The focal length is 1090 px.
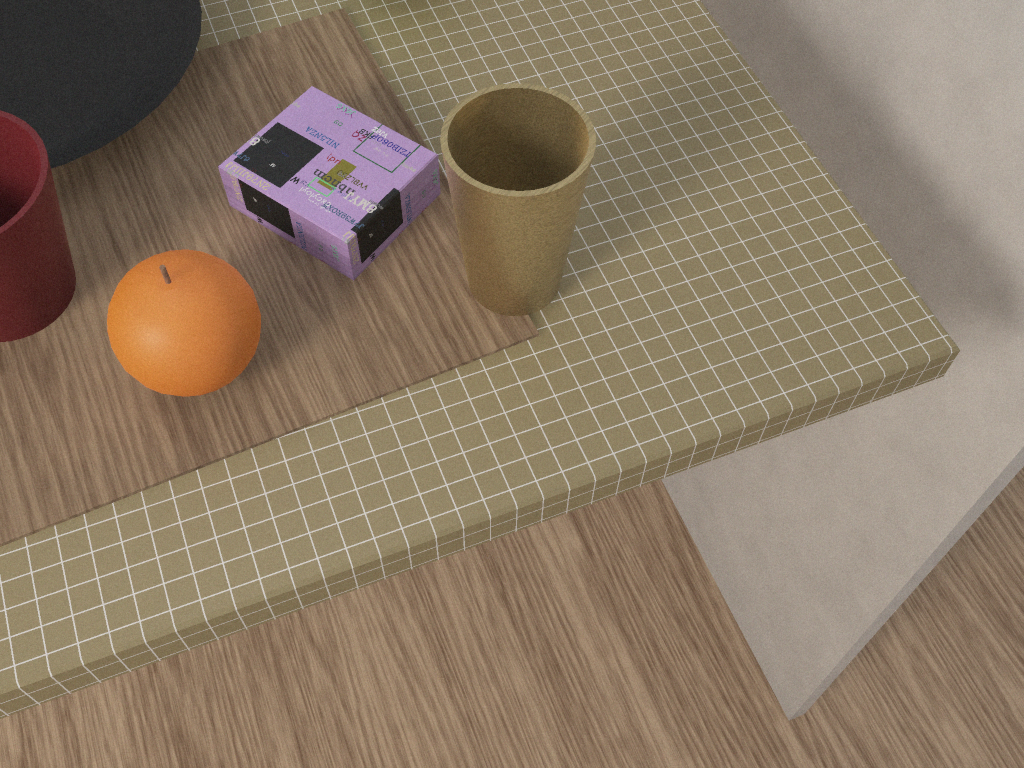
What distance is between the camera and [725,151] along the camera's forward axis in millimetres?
594

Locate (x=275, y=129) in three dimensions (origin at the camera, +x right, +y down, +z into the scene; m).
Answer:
(-0.120, -0.129, 0.552)

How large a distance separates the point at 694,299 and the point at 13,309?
0.321m

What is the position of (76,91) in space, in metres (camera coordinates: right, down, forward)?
(-0.241, -0.162, 0.602)

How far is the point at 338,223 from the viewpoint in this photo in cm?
52.0

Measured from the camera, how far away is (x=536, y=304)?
1.722ft

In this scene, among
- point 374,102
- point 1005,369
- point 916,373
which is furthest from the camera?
point 1005,369

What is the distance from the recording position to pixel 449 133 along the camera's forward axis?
464 millimetres

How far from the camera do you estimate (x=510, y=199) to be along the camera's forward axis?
1.459 ft

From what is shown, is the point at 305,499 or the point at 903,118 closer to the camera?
the point at 305,499

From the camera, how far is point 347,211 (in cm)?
52.4

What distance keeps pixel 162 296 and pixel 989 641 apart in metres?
1.112

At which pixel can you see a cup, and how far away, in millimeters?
(516, 157), 506 millimeters

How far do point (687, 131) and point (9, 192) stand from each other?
35.1 centimetres

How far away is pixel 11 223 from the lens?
454 mm

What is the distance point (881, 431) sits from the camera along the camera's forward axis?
0.825 meters

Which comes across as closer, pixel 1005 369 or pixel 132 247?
pixel 132 247

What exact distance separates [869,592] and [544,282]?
21.86 inches
